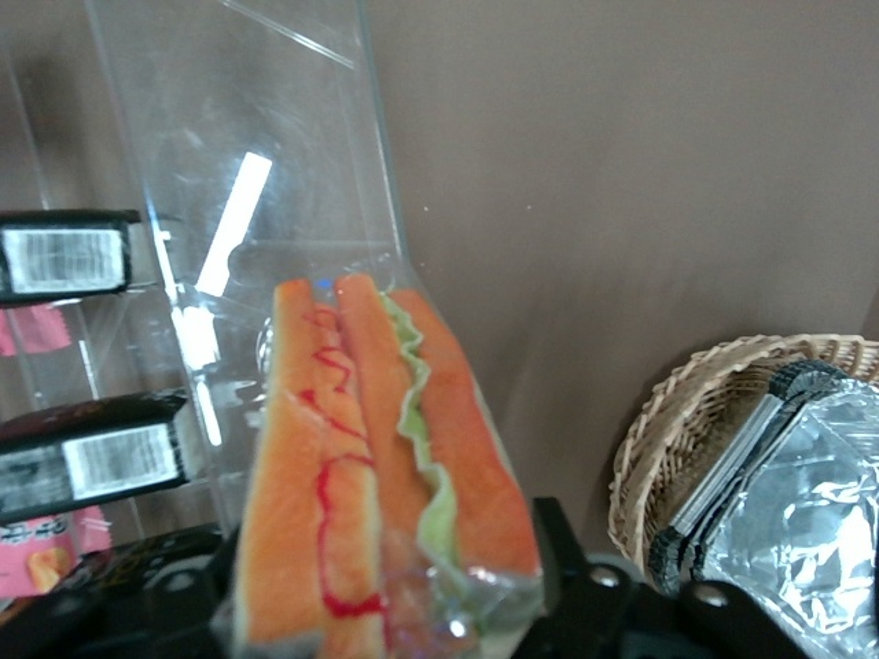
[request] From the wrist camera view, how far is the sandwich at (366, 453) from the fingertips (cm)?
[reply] 6.0 cm.
